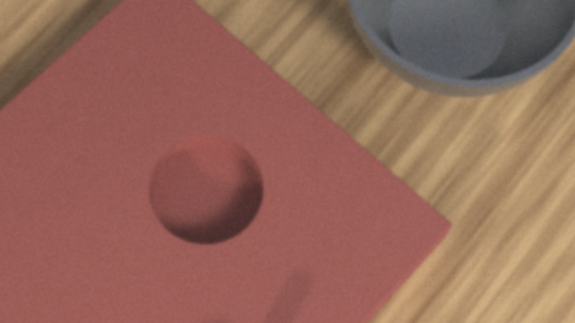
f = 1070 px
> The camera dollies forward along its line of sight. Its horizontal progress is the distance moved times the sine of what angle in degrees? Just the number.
19
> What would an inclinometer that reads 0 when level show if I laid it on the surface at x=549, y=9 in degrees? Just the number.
64
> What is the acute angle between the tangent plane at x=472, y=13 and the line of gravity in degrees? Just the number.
90
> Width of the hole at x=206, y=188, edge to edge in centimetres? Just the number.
4
